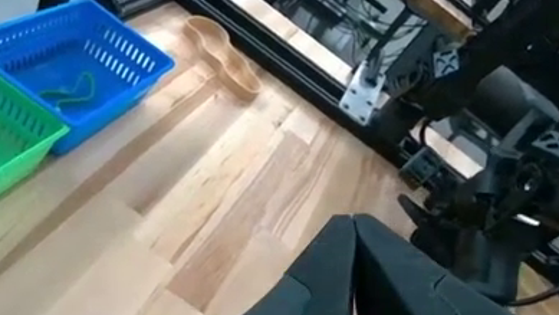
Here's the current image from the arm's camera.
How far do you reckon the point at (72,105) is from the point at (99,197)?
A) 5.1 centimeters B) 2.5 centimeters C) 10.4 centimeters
C
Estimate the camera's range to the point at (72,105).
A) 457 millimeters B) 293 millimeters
A
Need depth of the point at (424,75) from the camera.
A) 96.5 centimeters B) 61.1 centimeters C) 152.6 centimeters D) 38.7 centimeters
B
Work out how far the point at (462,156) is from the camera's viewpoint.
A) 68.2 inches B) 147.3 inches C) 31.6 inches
C
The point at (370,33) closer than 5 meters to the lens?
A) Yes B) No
A
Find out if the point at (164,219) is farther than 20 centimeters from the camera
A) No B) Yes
B
